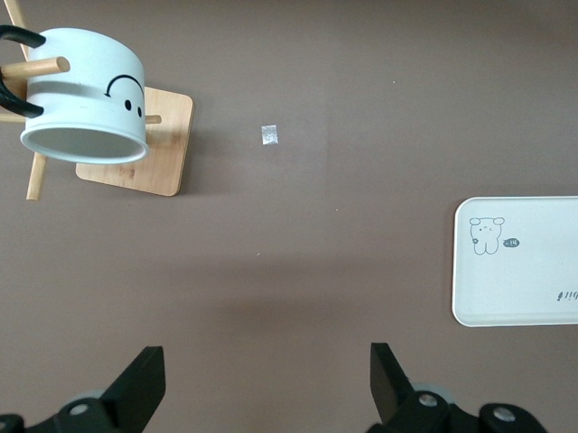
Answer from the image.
Query: The cup lands on which side, right or left, if the image is flipped top-to-bottom?
Result: left
Query: In a top-to-bottom list of what's in the photo, would the black handle be placed after the cup?
Result: no
